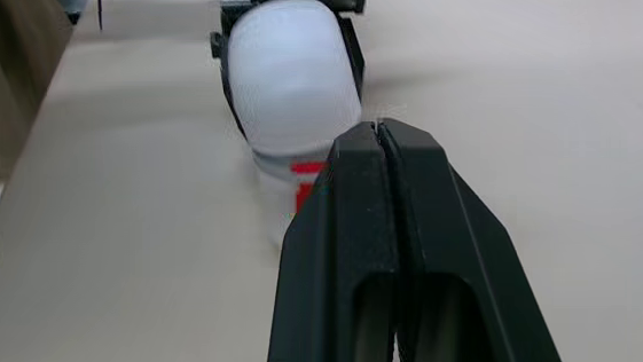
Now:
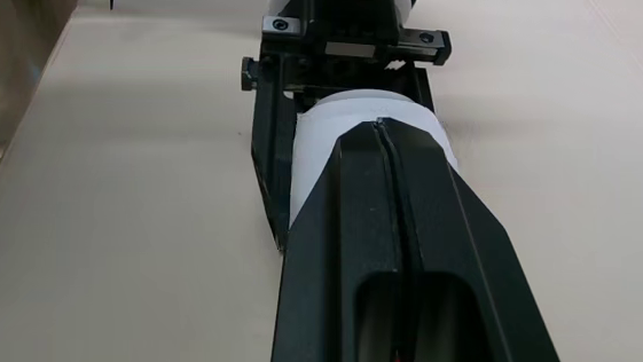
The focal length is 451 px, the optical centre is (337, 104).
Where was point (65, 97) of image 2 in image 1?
[69, 105]
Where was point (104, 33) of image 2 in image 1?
[96, 56]
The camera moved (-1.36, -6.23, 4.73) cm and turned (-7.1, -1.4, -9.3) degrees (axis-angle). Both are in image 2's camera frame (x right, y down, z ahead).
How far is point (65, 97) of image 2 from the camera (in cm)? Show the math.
Match in image 1: (69, 105)
Lens distortion: small
With the camera's turn undone = (69, 105) rotated by (7.1, 1.4, 9.3) degrees = (88, 7)
Parallax in y = 7 - 97 = -90 px
Pixels from centre = 7 - 104 = -97 px
Depth = (focal length · move down - pixels from centre · move ahead) / parallax = (451 · (-6.23) - (-97) · 4.73) / (-90) = (-2809.73 - (-458.81)) / (-90) = -2350.92 / (-90) = 26.1 cm
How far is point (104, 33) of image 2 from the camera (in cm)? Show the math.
Match in image 1: (96, 56)
Lens distortion: small
With the camera's turn undone = (96, 56) rotated by (7.1, 1.4, 9.3) degrees = (119, -39)
Parallax in y = -39 - 33 = -72 px
Pixels from centre = -39 - 104 = -143 px
Depth = (focal length · move down - pixels from centre · move ahead) / parallax = (451 · (-6.23) - (-143) · 4.73) / (-72) = (-2809.73 - (-676.39)) / (-72) = -2133.34 / (-72) = 29.6 cm
